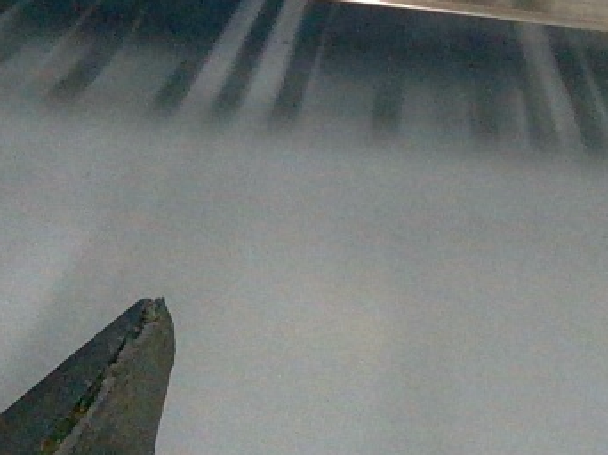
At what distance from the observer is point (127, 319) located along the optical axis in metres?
0.125

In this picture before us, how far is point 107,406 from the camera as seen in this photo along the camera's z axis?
0.275 ft

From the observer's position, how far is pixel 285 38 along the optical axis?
140.5cm

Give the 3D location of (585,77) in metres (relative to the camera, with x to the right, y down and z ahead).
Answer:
(0.544, -0.290, 1.306)

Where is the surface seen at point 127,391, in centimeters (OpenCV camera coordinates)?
(-2.0, 1.9, 8.7)

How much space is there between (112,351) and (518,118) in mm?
1175

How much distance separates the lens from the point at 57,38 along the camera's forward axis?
1.376 m

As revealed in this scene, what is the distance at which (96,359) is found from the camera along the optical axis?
0.304 ft

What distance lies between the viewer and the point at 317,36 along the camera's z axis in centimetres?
141.8

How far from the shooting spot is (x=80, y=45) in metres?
1.357

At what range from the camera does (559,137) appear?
1134mm

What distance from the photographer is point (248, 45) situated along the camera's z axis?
1379mm

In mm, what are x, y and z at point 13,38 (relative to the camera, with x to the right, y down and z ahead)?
(-538, -357, 1378)
